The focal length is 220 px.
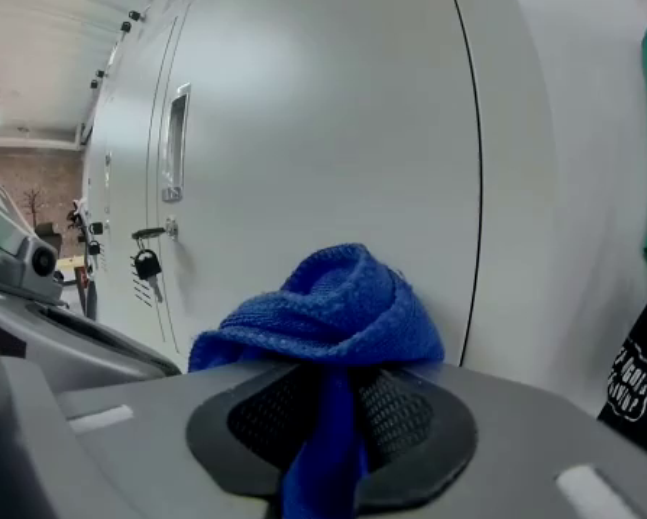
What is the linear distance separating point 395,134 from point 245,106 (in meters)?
0.099

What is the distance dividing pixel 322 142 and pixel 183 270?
0.162 m

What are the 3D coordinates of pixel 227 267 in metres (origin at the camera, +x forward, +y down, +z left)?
(0.144, 0.006, 0.065)

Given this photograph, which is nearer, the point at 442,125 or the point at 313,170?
the point at 442,125

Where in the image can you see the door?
(323,93)

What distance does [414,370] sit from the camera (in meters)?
0.076

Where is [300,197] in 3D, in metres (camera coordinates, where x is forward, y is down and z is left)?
(0.107, -0.031, 0.012)

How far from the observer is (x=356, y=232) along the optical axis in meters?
0.096

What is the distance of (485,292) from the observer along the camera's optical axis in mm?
74

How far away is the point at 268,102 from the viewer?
107mm

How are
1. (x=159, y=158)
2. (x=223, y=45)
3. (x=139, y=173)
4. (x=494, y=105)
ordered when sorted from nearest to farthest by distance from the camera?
(x=494, y=105), (x=223, y=45), (x=159, y=158), (x=139, y=173)

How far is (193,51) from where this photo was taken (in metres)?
0.137

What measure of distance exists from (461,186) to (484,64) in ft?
0.179

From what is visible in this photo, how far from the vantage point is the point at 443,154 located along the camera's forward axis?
0.072 m

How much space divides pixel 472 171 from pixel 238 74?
157 mm

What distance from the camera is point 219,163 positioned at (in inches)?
5.24

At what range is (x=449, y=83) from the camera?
64 mm

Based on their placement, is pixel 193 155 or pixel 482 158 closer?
pixel 482 158

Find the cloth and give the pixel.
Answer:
(324, 313)
